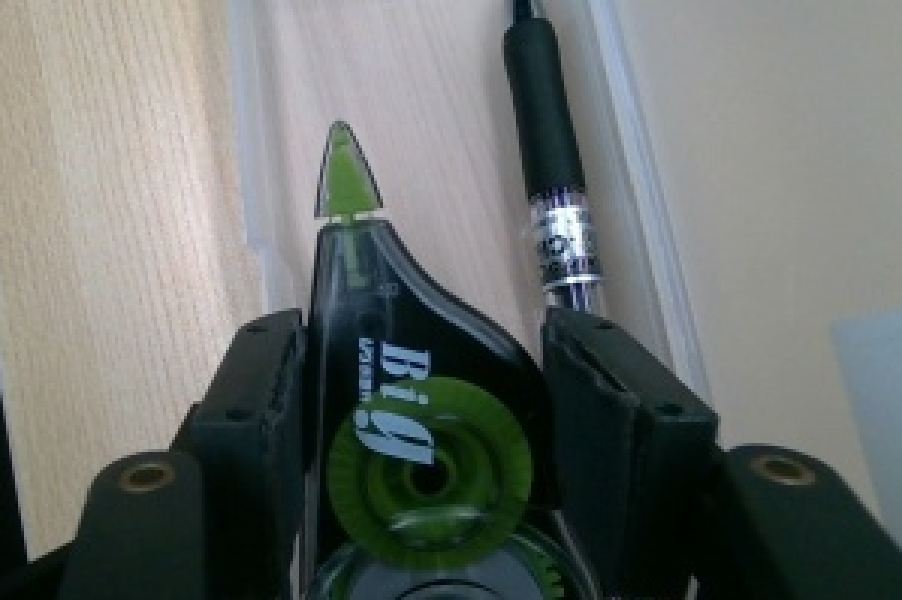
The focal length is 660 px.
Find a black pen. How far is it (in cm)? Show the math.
Position in the image: (532, 61)
Edge pixels: (520, 146), (573, 137)
Apparent size = sqrt((573 - 520)^2 + (146 - 137)^2) = 54 px
Actual size ≈ 1.1 cm
Distance from the camera = focal length * actual size / apparent size = 660 * 1.1 / 54 = 13.4 cm
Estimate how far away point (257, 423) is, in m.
0.070
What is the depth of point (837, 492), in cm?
6.3
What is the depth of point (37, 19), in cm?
15.6
